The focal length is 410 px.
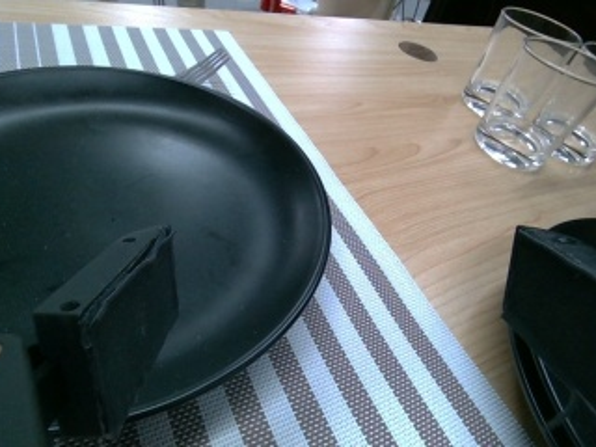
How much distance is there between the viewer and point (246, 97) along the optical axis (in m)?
0.317

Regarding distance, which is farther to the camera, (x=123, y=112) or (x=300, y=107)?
(x=300, y=107)

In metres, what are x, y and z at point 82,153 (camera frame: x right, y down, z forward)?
(-0.118, -0.038, 0.223)

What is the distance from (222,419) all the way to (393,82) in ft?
1.142

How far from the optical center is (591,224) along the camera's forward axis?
23.6cm

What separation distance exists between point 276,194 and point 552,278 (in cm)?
16.1

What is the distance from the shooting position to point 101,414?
0.067m

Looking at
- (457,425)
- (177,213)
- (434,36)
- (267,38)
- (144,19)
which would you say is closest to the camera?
(457,425)

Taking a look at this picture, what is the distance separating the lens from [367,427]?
0.540 feet

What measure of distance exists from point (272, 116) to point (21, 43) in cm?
19.2

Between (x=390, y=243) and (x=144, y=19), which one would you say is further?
(x=144, y=19)

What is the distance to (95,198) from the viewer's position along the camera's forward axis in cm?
20.6

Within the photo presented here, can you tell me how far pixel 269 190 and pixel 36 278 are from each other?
11.8 cm

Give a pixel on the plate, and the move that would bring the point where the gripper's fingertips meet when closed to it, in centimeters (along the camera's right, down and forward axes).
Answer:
(97, 187), offset (-11.5, -2.6, 9.8)

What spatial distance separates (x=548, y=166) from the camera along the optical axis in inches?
13.90

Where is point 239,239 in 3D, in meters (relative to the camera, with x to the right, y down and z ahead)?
(-0.030, 0.008, 0.206)

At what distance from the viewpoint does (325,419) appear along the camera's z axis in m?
0.163

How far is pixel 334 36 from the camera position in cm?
44.7
